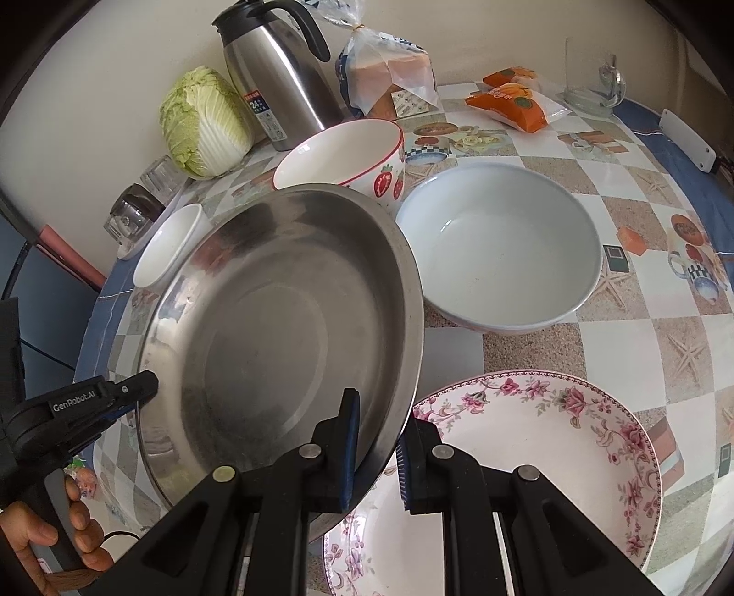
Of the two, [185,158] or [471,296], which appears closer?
[471,296]

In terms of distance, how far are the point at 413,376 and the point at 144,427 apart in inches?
8.28

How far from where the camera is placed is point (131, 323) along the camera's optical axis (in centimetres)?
31.6

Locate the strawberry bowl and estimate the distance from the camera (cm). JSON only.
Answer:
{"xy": [342, 154], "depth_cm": 24.0}

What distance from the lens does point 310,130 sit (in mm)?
342

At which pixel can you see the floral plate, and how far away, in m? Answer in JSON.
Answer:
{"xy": [574, 440], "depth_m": 0.113}

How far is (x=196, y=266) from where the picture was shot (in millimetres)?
207

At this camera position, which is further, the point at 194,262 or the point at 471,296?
the point at 194,262

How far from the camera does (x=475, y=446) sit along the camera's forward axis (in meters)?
0.133

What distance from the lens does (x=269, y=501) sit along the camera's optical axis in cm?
5.6

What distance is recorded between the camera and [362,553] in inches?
4.61

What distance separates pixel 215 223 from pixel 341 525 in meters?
0.380

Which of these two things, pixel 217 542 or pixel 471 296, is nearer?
pixel 217 542

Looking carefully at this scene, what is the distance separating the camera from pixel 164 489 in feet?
0.425

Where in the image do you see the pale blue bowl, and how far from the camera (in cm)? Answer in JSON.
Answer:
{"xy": [500, 248], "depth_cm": 16.3}

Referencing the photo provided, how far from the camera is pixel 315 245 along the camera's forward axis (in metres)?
0.182

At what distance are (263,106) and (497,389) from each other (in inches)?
17.29

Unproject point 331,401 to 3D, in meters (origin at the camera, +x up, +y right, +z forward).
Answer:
(-0.042, -0.022, 0.147)

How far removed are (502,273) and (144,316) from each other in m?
0.431

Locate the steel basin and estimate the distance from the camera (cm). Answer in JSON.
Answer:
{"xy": [275, 330], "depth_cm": 17.9}

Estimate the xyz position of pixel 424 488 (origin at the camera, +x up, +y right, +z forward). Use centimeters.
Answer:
(-4.5, 1.4, 6.7)
